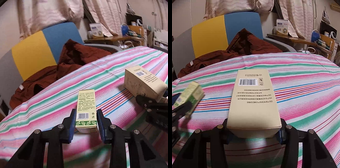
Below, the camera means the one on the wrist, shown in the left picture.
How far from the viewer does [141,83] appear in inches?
4.75

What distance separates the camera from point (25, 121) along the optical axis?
0.165 m

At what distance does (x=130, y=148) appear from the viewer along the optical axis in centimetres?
4.4

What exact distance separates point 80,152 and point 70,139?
0.063 metres

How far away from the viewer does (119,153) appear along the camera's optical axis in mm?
35

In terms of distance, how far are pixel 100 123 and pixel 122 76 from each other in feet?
0.604

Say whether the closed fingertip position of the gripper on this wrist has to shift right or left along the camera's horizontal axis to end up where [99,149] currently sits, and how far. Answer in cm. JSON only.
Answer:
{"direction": "right", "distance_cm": 2.0}

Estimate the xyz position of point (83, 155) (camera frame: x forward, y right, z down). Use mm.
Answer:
(85, -1, 109)

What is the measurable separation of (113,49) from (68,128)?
62.2 centimetres

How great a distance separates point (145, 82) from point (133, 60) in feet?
0.730

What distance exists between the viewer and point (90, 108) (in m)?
0.112

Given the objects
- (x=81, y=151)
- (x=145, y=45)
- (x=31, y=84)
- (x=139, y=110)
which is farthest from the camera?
(x=145, y=45)

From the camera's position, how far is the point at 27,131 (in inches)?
5.34

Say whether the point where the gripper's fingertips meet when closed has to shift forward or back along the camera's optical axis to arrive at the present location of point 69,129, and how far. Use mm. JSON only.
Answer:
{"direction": "back", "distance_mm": 58}

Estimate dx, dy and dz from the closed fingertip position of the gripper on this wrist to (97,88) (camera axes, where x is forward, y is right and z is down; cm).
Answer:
(7.6, 3.3, -3.4)

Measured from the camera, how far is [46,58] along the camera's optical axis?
0.672 m

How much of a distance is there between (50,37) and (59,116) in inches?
30.47

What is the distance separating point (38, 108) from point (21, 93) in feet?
1.782

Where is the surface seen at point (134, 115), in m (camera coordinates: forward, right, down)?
(0.120, 0.096, 0.057)

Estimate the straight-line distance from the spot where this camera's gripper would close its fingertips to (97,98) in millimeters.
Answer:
59

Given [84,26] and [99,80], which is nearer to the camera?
[99,80]

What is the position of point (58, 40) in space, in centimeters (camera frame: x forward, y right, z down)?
(67.6, -25.7, -44.2)

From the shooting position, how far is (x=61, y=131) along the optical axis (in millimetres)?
65

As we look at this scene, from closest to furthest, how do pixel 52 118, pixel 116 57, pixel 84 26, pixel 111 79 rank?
pixel 52 118 → pixel 111 79 → pixel 116 57 → pixel 84 26

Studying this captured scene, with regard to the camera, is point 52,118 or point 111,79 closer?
point 52,118

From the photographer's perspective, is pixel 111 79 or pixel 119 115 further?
pixel 111 79

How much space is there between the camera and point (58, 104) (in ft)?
0.617
